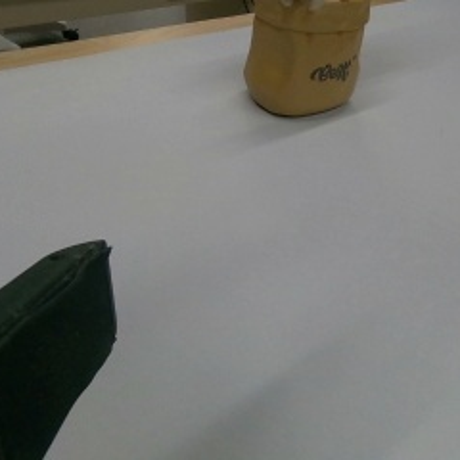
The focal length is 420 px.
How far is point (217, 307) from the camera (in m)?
0.179
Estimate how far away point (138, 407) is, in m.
0.145
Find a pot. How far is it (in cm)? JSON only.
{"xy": [305, 54], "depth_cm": 27.1}
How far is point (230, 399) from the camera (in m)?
0.150
